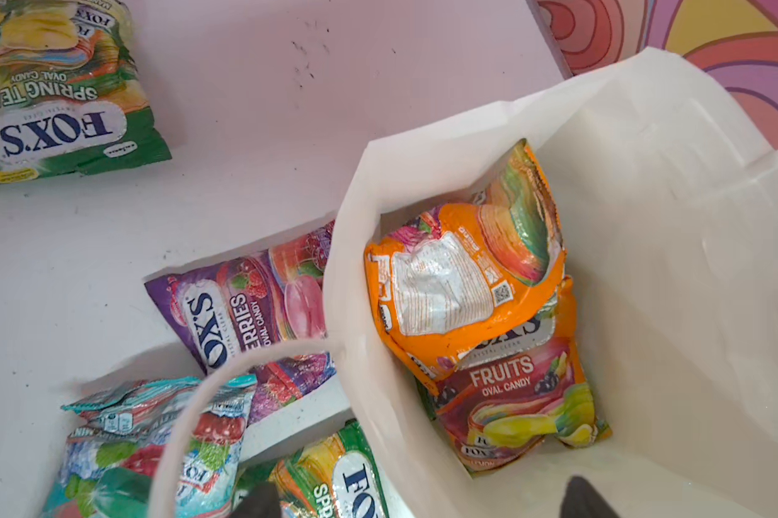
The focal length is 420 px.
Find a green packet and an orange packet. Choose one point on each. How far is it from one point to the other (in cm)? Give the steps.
Green packet: at (55, 97), depth: about 31.6 cm
Orange packet: at (462, 272), depth: about 24.2 cm
Difference across the image: about 32.1 cm
Depth difference = 31.6 - 24.2 = 7.4 cm
Distance = sqrt(difference across the image^2 + depth difference^2) = sqrt(32.1^2 + 7.4^2) = 32.9 cm
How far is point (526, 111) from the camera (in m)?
0.19
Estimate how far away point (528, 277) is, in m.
0.23
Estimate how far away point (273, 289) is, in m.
0.34
